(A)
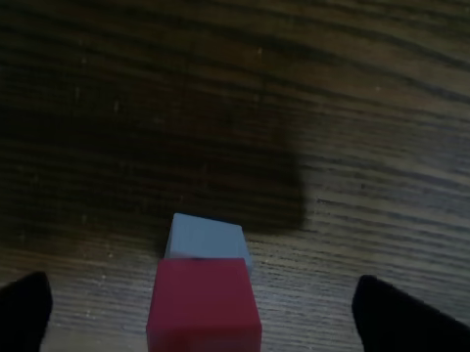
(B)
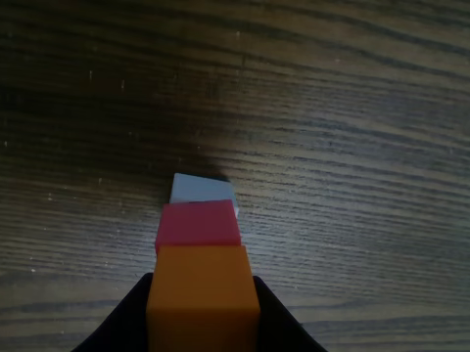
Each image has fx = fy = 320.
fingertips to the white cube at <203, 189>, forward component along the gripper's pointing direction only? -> 0.049 metres
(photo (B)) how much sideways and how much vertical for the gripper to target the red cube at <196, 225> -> left by 0.001 metres, up by 0.015 metres
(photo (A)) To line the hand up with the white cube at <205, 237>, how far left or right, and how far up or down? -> right by 0.001 metres, up by 0.009 metres
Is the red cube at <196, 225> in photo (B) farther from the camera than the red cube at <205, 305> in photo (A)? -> yes
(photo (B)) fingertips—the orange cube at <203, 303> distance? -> 0.025 metres
